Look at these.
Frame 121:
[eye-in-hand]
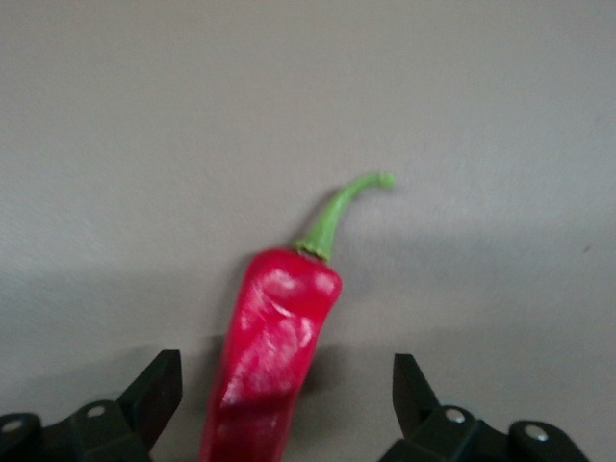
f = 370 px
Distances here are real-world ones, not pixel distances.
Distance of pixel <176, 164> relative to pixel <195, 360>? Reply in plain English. Straight line: 3.5 inches.
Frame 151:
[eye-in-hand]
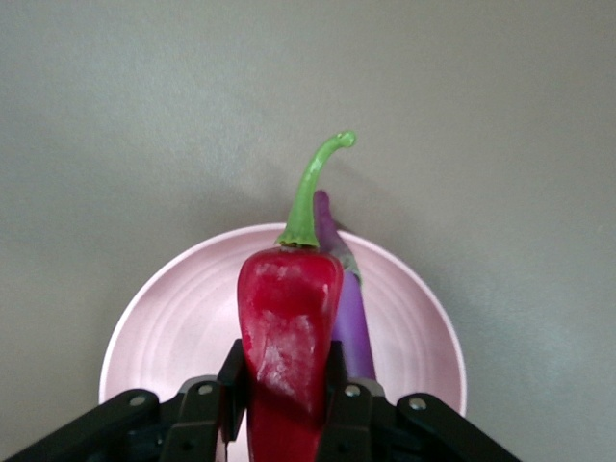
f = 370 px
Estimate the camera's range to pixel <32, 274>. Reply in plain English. Maybe 8.5 inches.
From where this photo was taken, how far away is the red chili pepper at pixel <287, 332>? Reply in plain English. It's roughly 5.0 inches from the lens.
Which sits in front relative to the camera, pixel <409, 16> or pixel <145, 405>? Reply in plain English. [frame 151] Pixel <145, 405> sits closer.
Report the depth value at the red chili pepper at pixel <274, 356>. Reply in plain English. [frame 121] Estimated at 5.9 inches.
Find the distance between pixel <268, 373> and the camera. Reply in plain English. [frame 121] I'd estimate 5.8 inches.
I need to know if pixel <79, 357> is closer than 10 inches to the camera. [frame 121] Yes.
